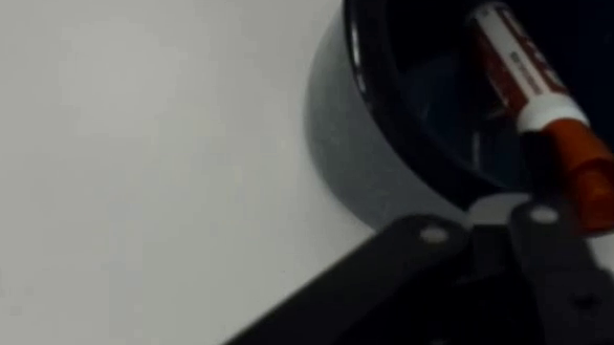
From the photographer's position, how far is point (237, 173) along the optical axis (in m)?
0.258

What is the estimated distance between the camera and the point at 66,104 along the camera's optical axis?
254mm

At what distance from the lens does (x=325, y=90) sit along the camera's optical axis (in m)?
0.268

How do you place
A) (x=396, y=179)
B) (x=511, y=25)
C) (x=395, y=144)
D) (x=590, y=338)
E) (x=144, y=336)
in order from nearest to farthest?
(x=590, y=338), (x=395, y=144), (x=511, y=25), (x=144, y=336), (x=396, y=179)

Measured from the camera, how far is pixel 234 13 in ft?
0.877

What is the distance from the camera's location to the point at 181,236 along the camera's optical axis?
9.94 inches

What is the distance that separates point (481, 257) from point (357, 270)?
0.023 meters

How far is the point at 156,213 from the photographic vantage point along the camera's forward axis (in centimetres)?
25.3

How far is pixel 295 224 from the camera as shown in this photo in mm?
259

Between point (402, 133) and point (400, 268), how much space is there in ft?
0.212

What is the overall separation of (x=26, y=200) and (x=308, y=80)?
0.304ft

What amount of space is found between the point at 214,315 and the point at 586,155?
0.132 meters

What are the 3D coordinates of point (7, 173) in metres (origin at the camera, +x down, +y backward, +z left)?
(-0.001, -0.248, 0.086)

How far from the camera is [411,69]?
10.16 inches

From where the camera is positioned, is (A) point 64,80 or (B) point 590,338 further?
(A) point 64,80

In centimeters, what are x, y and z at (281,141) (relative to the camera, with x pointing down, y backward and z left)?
(-1.1, -26.2, 0.8)

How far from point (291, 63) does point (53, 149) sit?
0.255ft

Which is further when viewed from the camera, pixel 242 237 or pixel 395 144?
pixel 242 237

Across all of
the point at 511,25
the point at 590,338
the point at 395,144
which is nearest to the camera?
the point at 590,338

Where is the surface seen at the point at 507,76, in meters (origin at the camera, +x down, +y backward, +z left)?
(-0.026, -0.205, -0.055)

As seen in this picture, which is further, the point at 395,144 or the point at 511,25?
the point at 511,25

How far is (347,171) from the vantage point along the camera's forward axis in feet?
0.866
